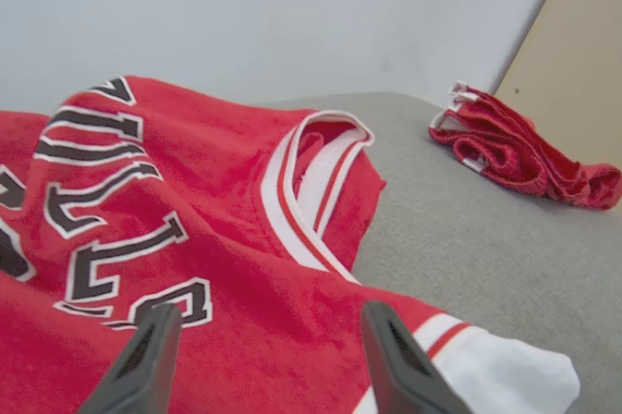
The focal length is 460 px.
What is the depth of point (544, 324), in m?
0.272
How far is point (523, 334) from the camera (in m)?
0.259
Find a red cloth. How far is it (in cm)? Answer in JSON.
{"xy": [493, 137], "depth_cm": 41.4}
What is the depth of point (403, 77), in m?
1.008
